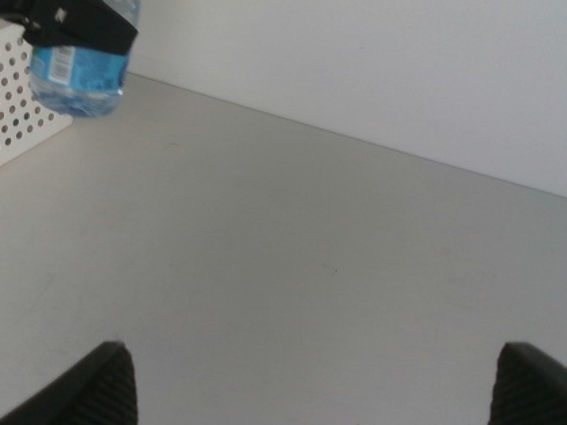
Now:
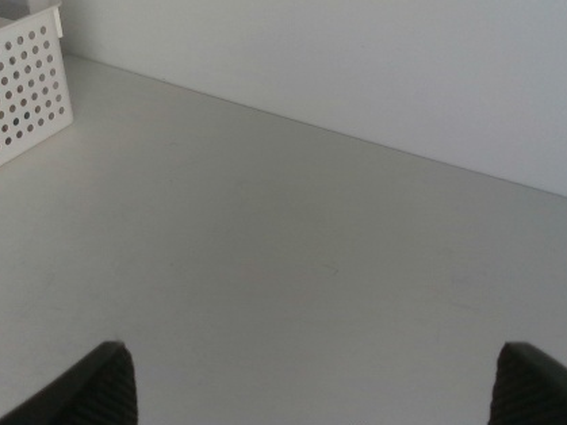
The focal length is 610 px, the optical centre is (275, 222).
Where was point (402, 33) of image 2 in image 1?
[401, 34]
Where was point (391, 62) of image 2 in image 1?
[390, 63]
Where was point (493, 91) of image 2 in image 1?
[491, 92]
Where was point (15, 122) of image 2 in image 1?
[15, 123]
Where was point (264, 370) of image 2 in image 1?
[264, 369]
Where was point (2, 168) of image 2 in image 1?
[1, 169]
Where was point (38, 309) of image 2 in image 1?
[38, 309]
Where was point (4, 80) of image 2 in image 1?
[4, 81]
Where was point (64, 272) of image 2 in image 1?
[64, 272]
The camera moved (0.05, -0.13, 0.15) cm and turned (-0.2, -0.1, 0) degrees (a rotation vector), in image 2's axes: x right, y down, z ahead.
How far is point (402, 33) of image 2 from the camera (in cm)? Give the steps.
Match in image 1: (401, 34)
Lens distortion: small
With the camera's turn undone = (401, 34) rotated by (0.2, 0.1, 0) degrees = (402, 32)
Parallax in y = 32 - 33 = -1 px, too small to triangulate
Depth by eye ≈ 61.8 cm
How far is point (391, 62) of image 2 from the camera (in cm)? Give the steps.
Match in image 1: (390, 63)
Lens distortion: small
With the camera's turn undone = (390, 63) rotated by (0.2, 0.1, 0) degrees = (391, 61)
Parallax in y = 61 - 62 = -1 px, too small to triangulate
Depth by eye ≈ 64.3 cm
